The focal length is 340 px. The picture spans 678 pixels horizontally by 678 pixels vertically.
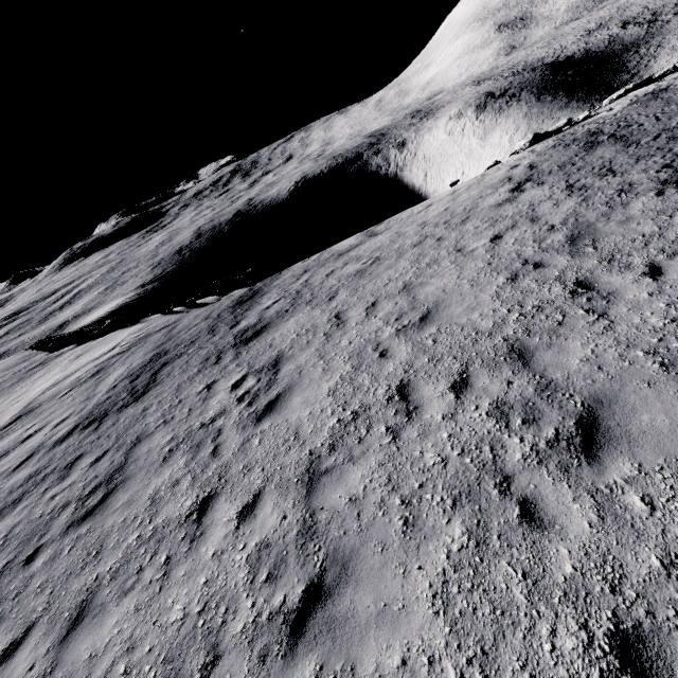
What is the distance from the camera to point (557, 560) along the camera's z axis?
345 centimetres

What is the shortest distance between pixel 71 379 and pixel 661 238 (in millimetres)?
21275

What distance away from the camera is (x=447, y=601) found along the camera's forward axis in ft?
11.7

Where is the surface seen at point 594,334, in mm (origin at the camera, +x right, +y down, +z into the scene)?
(4183, -78, 5543)

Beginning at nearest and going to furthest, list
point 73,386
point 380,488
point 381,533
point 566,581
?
point 566,581 < point 381,533 < point 380,488 < point 73,386

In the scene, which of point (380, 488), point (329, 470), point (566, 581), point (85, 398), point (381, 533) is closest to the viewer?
point (566, 581)

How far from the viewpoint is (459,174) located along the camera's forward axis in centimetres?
7050

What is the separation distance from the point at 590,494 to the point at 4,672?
8454 millimetres

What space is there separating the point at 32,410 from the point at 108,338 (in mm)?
6570

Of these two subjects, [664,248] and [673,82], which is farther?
[673,82]

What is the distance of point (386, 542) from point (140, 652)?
354 cm

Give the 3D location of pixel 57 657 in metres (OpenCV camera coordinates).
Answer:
(-4.02, 4.55, 4.84)

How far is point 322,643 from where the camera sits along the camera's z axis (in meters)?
3.70

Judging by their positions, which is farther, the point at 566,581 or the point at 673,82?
the point at 673,82

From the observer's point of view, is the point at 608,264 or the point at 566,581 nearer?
the point at 566,581

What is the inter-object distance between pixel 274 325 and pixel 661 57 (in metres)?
89.3

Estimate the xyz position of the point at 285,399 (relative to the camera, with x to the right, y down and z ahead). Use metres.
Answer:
(-1.20, 1.36, 7.59)

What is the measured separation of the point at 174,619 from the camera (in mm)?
4598

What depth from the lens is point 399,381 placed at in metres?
6.54

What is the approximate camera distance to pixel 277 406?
7.53m

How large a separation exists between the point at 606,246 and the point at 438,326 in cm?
397

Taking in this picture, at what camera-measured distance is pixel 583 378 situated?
16.4ft

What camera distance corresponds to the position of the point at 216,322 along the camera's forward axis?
1384cm
